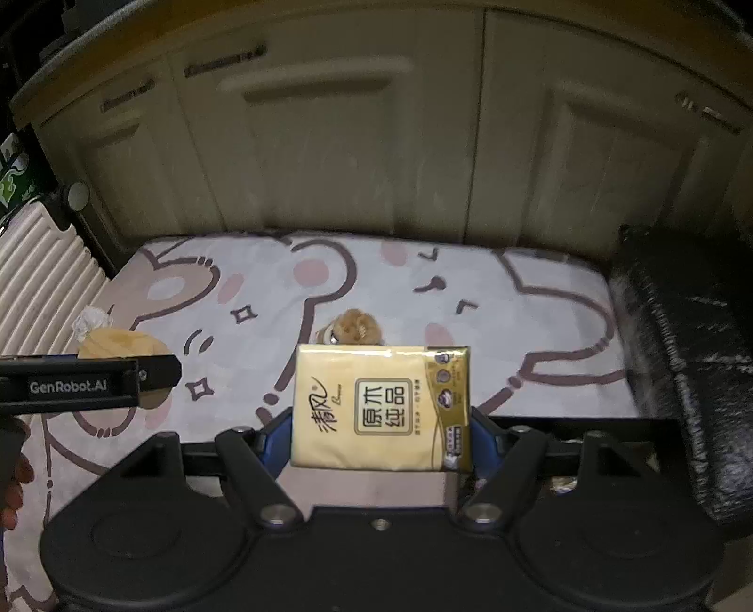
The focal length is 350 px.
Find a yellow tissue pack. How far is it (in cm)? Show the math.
Position in the image: (367, 406)
Endpoints: (293, 406), (469, 409)
Size in pixels = √((469 − 293)² + (409 − 406)²) = 176 px
True size ≈ 6.6 cm
Depth = focal length × true size / size in pixels = 350 × 6.6 / 176 = 13.1 cm
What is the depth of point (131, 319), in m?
0.385
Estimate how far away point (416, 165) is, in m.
0.362
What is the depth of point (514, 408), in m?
0.292
